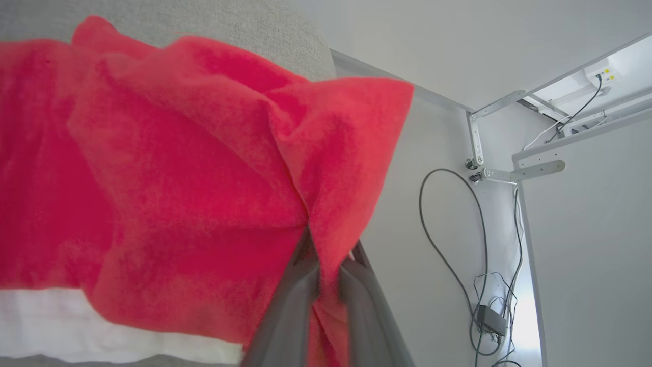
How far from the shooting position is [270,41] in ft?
0.874

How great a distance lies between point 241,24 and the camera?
0.251 metres

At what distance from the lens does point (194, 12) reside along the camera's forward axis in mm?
225

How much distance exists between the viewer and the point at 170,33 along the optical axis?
0.677 ft

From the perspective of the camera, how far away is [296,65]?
10.93 inches

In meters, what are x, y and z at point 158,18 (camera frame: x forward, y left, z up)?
(0.205, 0.139, 0.137)

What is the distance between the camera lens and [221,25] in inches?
9.33

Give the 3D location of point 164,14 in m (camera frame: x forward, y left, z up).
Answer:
(0.209, 0.136, 0.143)

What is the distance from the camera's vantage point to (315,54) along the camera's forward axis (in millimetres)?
305

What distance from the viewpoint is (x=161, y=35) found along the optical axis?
0.662 feet

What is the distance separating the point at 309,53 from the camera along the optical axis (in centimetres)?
29.9
